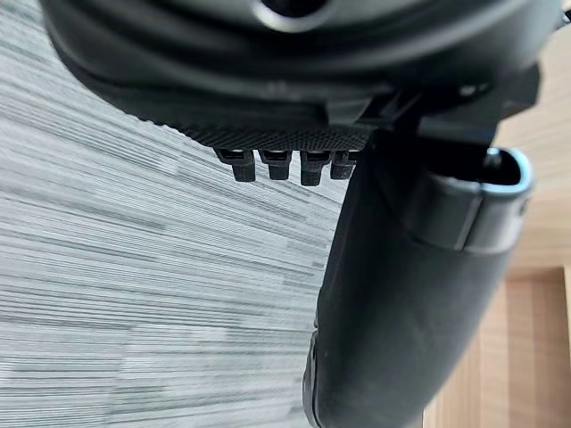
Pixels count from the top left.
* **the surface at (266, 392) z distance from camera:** 682 mm.
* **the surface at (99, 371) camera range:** 484 mm.
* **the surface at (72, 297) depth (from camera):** 474 mm.
